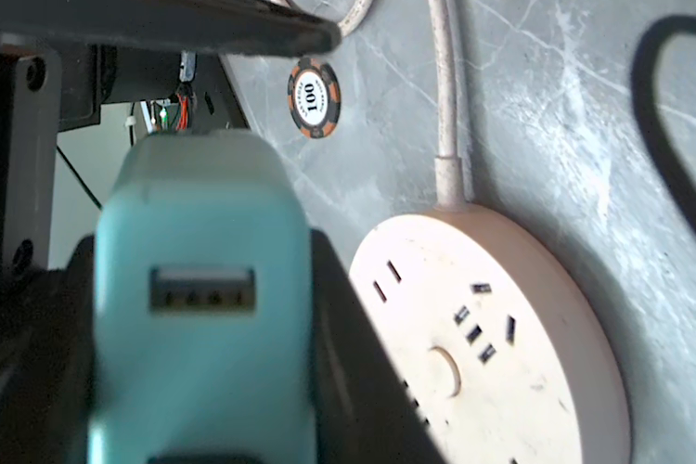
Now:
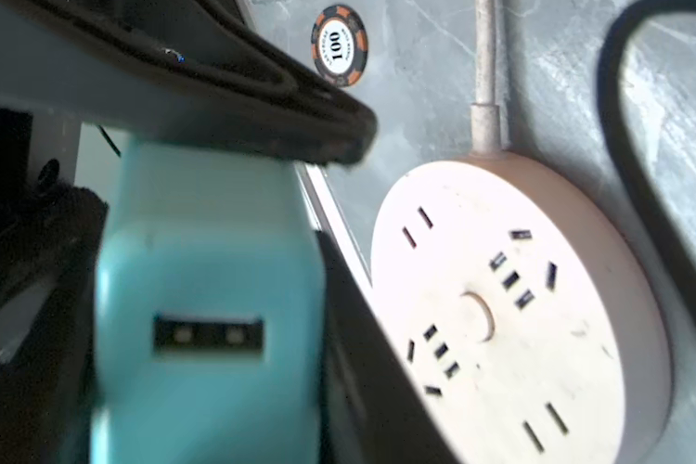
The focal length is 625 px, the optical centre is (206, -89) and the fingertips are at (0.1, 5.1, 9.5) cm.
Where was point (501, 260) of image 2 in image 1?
[465, 314]
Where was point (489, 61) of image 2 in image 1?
[450, 114]
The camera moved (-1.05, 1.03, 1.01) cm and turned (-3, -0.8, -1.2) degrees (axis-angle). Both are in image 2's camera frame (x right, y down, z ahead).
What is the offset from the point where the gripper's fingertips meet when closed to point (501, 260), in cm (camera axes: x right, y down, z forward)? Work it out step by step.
In image 1: (465, 314)
Lens distortion: small
Corrected for the turn = (465, 314) rotated by (3, 0.8, 1.2) degrees = (459, 276)
Parallax in x = 459 - 501 = -42 px
Pixels from centre = 459 - 206 = 253 px
Depth = (focal length * move right - pixels from centre * move ahead) / parallax = (625 * (-1.05) - 253 * 1.01) / (-42) = (-656.25 - 255.53) / (-42) = -911.78 / (-42) = 21.7 cm
Right of the camera ~ 10.3 cm
Down from the camera ~ 11.3 cm
Offset = (right, down, depth) - fingertips = (10.3, 11.3, 21.7) - (0.1, 5.1, 9.5) = (10.2, 6.2, 12.2) cm
Between the fingers? no
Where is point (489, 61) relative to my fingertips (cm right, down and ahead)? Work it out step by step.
In image 1: (450, 114)
Lens distortion: small
Corrected for the turn = (450, 114) rotated by (3, 0.8, 1.2) degrees = (452, 84)
Parallax in x = 452 - 489 = -37 px
Pixels from centre = 452 - 206 = 246 px
Depth = (focal length * move right - pixels from centre * move ahead) / parallax = (625 * (-1.05) - 246 * 1.01) / (-37) = (-656.25 - 248.46) / (-37) = -904.71 / (-37) = 24.5 cm
Right of the camera ~ 11.1 cm
Down from the camera ~ 5.5 cm
Offset = (right, down, depth) - fingertips = (11.1, 5.5, 24.5) - (0.1, 5.1, 9.5) = (11.0, 0.4, 15.0) cm
Between the fingers? no
